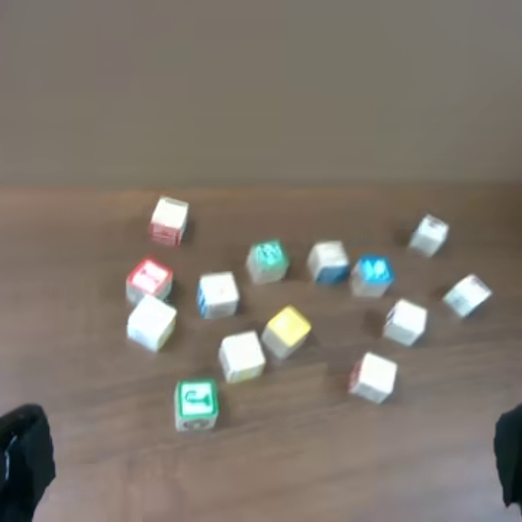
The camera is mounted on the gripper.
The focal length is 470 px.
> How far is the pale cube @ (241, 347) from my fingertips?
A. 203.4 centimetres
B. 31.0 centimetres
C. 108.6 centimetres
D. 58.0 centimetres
B.
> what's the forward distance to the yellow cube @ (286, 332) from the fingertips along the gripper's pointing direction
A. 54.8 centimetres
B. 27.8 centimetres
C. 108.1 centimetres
B.
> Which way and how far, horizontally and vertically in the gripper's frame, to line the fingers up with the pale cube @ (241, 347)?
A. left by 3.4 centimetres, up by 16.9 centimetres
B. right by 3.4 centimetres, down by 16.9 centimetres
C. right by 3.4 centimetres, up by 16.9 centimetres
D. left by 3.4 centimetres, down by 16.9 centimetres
D.
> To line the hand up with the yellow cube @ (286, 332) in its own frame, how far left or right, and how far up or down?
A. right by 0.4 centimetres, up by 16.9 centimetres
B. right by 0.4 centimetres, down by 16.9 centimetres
B.
